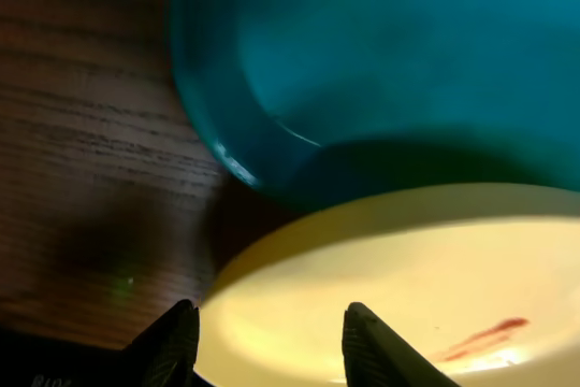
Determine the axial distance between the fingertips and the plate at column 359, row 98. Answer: about 1.3 inches
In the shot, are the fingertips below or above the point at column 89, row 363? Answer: above
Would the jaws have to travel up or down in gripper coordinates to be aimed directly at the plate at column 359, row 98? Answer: up
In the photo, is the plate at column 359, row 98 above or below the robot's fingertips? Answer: above
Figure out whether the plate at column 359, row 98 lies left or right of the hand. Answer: right
